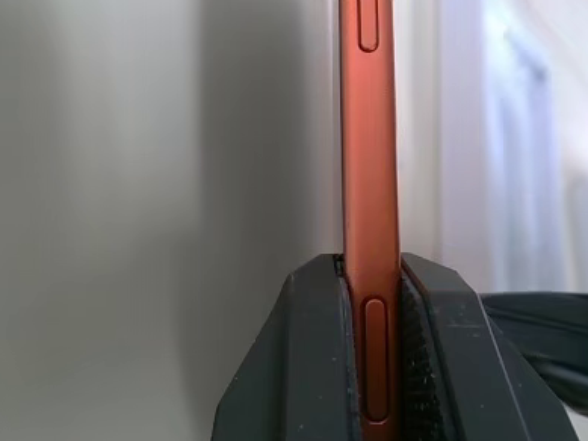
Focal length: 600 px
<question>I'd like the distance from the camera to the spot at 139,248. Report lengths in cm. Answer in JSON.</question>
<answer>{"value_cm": 10.4}</answer>
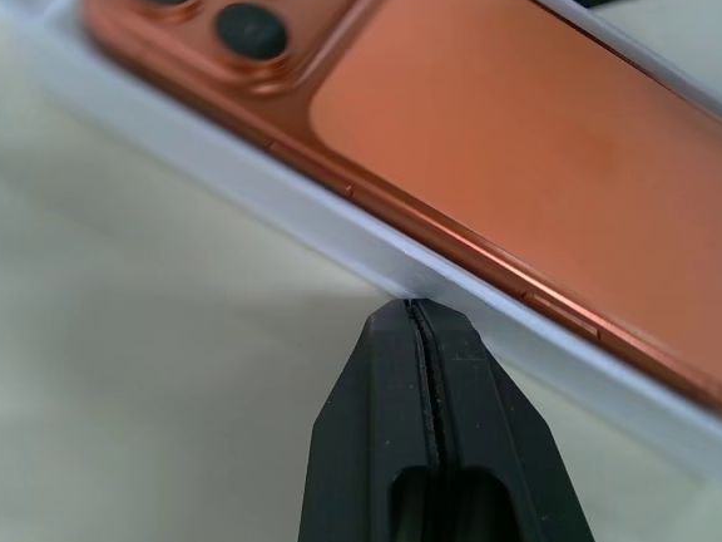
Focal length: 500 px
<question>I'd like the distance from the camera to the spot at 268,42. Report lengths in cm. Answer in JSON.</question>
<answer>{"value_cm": 8.2}</answer>
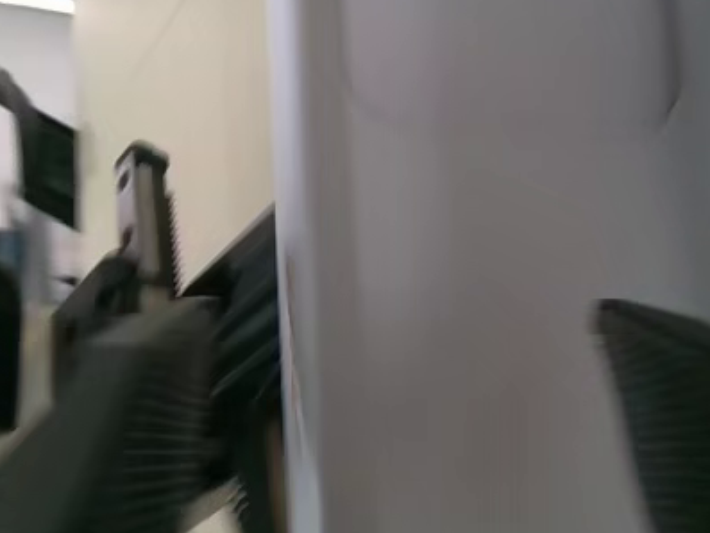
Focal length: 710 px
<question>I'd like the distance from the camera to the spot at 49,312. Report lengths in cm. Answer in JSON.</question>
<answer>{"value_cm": 15.8}</answer>
